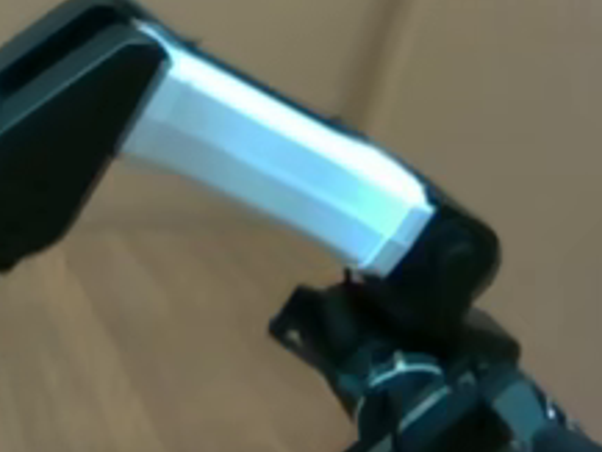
The spot at 409,270 to the spot at 187,422, how far?
a. 42 centimeters
b. 23 centimeters
c. 75 centimeters

a. 42 centimeters

Find the distance between the spot at 417,128 and the camera.
a. 73 centimeters
b. 48 centimeters
c. 111 centimeters

c. 111 centimeters

The spot at 187,422 — depth?
a. 122 centimeters
b. 86 centimeters
c. 61 centimeters

b. 86 centimeters

Range to the spot at 473,126?
a. 183 centimeters
b. 58 centimeters
c. 103 centimeters

c. 103 centimeters

